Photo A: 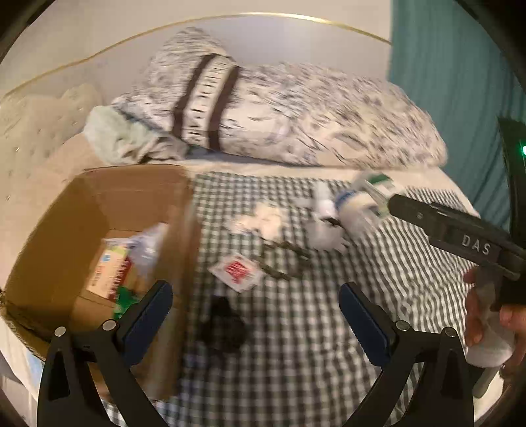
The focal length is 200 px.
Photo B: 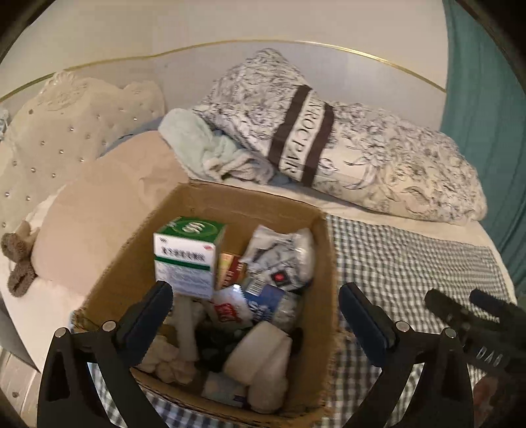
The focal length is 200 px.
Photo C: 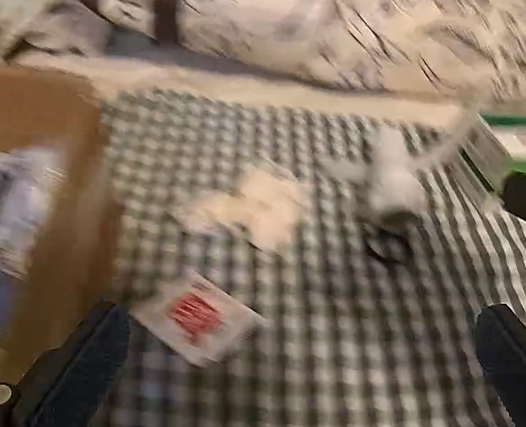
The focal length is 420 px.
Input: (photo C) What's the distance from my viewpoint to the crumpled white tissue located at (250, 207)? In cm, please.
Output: 31.6
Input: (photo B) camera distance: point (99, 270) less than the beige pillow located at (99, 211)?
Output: Yep.
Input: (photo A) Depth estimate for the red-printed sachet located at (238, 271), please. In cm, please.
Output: 29.2
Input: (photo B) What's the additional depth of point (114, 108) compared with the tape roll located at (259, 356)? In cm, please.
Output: 65.1
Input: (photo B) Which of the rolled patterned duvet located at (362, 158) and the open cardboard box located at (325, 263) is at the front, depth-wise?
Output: open cardboard box
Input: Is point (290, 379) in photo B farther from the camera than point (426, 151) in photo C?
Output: Nope.
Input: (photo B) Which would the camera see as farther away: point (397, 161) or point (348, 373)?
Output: point (397, 161)
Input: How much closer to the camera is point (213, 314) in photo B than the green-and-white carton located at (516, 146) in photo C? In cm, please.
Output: 7.2
